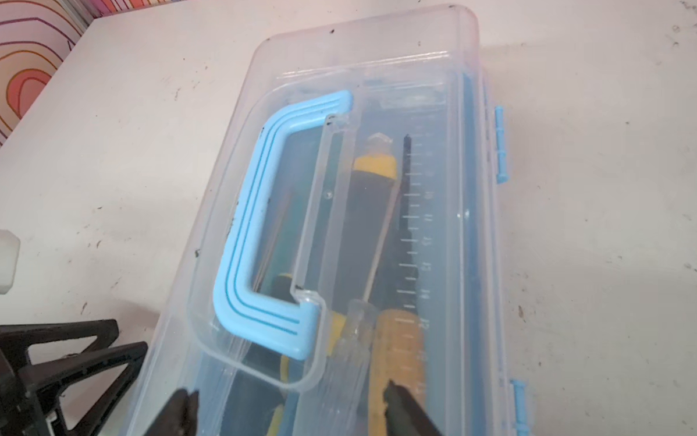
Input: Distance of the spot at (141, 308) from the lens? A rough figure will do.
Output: 32 centimeters.
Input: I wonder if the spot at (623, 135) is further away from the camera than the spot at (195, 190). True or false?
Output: False.
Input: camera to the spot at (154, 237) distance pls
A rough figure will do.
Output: 36 centimeters.
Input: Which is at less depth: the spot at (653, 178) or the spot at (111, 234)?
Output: The spot at (653, 178).
